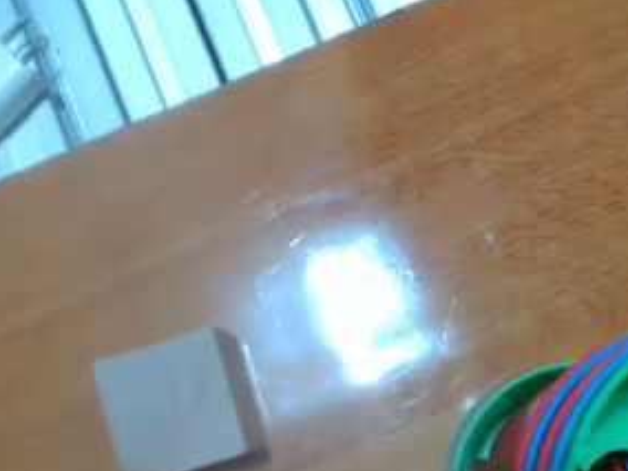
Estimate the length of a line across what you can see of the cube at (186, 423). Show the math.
Actual size ≈ 4.9 cm
Edge pixels: (162, 341), (201, 470)
Size in the image = √((201 - 162)² + (470 - 341)²) = 135 px
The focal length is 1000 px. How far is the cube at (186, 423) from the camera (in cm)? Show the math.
Depth = focal length · actual size / size in the image = 1000 · 4.9 / 135 = 36.3 cm
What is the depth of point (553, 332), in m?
0.416
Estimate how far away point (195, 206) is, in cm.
43.2
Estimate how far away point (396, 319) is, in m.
0.420
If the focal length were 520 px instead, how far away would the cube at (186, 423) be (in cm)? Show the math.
Depth = focal length · actual size / size in the image = 520 · 4.9 / 135 = 18.9 cm
